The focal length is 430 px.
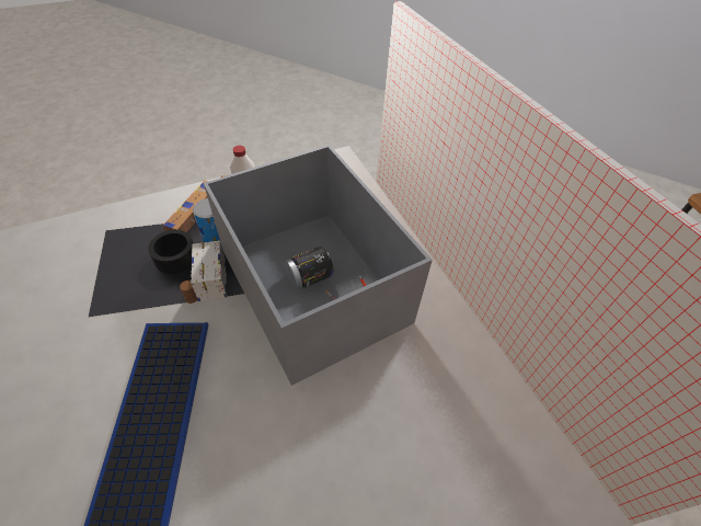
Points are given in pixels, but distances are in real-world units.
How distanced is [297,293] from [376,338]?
21.7 centimetres

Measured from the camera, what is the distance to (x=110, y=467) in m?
0.73

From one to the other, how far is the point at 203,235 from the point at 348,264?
35.7 centimetres

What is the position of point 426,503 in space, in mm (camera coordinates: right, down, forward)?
(129, 408, 724)

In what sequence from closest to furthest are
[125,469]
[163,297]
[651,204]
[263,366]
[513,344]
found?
[651,204] < [125,469] < [263,366] < [163,297] < [513,344]

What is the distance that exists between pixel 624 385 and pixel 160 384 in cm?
87.8

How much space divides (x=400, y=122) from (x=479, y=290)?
54.2 cm

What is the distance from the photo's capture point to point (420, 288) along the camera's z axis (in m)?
0.84

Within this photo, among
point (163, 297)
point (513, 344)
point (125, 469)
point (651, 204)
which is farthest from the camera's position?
point (513, 344)

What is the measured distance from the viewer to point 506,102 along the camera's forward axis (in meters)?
0.85

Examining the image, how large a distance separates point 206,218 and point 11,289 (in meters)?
0.47

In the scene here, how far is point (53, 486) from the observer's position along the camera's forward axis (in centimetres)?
72.1

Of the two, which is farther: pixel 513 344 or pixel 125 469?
pixel 513 344

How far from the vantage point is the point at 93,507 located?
0.69m

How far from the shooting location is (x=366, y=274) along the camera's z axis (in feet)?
3.38

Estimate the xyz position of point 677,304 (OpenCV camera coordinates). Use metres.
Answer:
(0.500, 0.063, 0.652)

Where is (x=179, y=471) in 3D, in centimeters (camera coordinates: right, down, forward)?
(-29.6, 36.1, 73.8)

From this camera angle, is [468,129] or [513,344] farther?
[513,344]

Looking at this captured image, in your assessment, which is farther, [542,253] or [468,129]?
[468,129]

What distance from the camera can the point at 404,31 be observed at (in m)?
1.10

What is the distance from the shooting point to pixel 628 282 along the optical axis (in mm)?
719

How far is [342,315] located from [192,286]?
38.0cm

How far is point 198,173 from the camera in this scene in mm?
2514
